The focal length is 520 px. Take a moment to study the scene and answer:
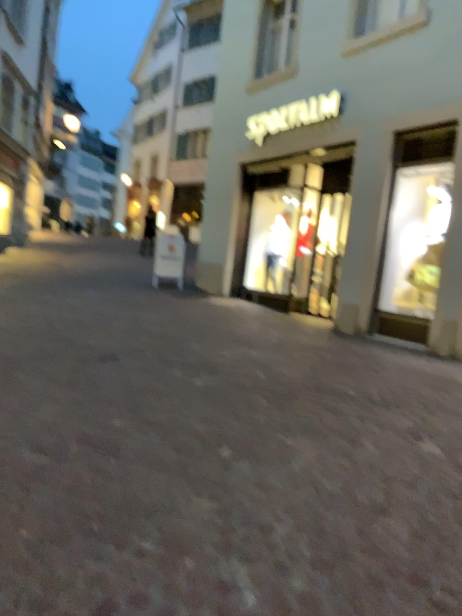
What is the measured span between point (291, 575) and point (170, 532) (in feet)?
1.72

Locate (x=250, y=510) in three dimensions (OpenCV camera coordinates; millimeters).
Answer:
(91, 942, 2324)

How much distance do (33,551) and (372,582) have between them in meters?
1.29

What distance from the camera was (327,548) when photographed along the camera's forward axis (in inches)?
81.7

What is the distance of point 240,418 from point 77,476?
3.90 feet

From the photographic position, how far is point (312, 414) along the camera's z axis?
3.53 metres

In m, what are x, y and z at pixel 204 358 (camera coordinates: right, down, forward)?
(-0.23, 0.52, 4.71)

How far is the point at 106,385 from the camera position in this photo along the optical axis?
3938 mm

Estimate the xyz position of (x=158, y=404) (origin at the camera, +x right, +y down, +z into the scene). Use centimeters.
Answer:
(-50, 72, 360)

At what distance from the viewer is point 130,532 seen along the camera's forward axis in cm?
213

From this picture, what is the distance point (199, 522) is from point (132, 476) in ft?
1.76

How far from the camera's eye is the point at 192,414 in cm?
346

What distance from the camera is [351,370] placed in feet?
15.2

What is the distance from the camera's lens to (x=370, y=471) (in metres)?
2.74

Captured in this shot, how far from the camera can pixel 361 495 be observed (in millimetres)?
2496

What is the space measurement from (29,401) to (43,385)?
0.35m

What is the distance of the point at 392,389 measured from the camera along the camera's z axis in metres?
4.14
